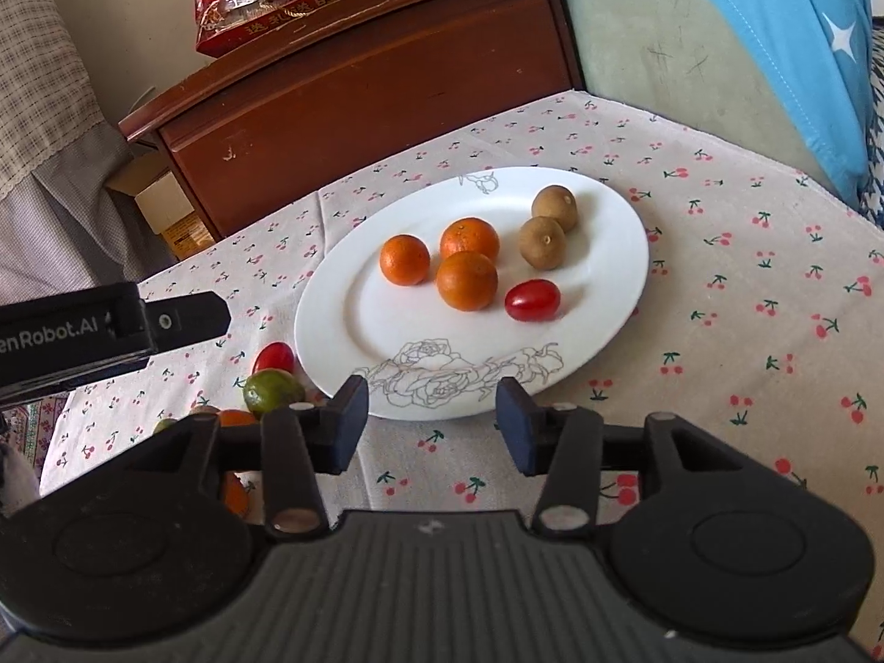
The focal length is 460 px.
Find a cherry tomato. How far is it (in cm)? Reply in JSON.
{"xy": [535, 300], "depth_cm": 20.4}
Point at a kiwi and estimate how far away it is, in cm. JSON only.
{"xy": [542, 242], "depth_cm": 22.7}
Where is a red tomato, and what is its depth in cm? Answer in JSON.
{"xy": [277, 355], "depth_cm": 24.5}
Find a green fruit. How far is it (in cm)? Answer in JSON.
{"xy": [270, 388], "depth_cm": 21.0}
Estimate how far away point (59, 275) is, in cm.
48.1
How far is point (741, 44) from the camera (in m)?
0.201
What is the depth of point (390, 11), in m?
0.368
